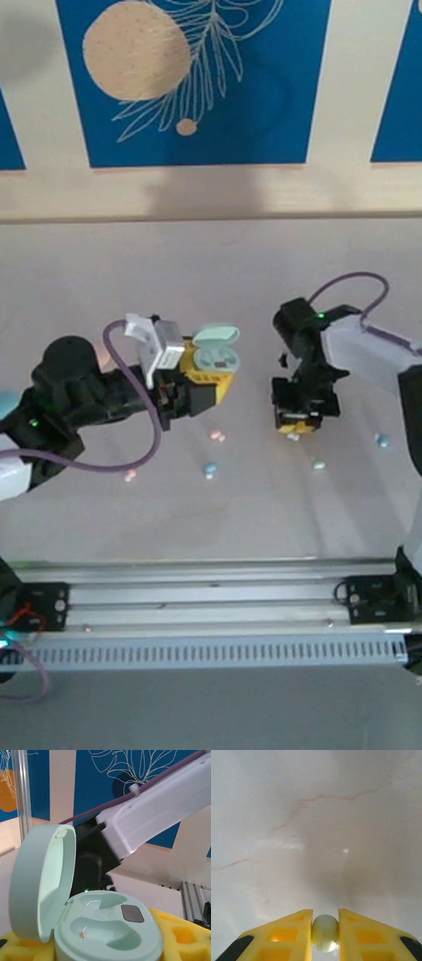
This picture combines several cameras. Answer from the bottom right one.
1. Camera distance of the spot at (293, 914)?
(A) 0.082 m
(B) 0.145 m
A
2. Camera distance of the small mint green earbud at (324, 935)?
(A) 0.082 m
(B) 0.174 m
A
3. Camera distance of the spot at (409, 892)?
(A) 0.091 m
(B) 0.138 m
A
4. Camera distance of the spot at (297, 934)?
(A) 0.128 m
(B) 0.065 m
B
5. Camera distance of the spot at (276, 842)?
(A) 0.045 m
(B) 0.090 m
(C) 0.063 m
B
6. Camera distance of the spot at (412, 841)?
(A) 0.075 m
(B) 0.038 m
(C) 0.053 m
A
